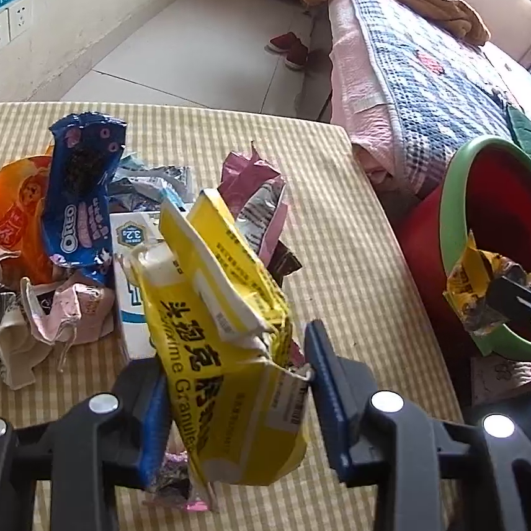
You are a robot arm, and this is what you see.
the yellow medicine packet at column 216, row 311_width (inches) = 1.5
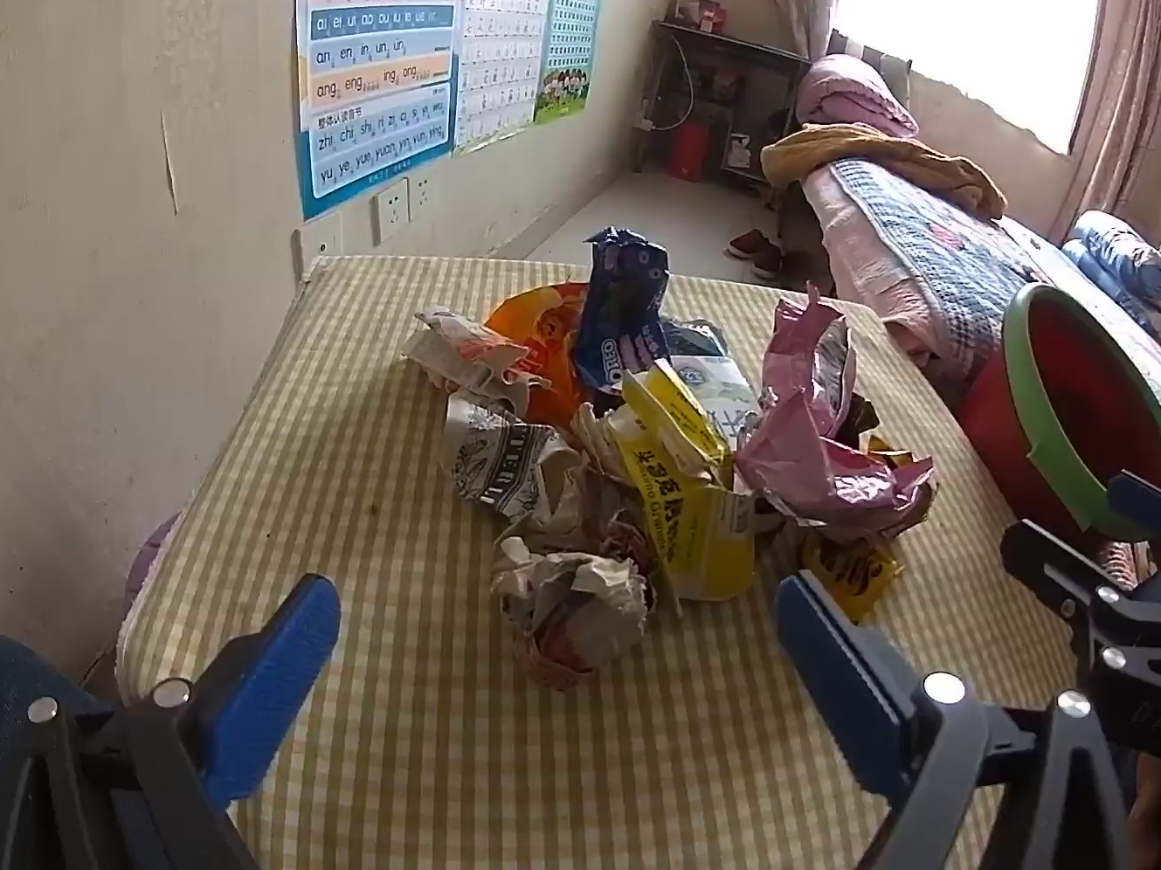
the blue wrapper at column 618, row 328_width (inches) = 1.7
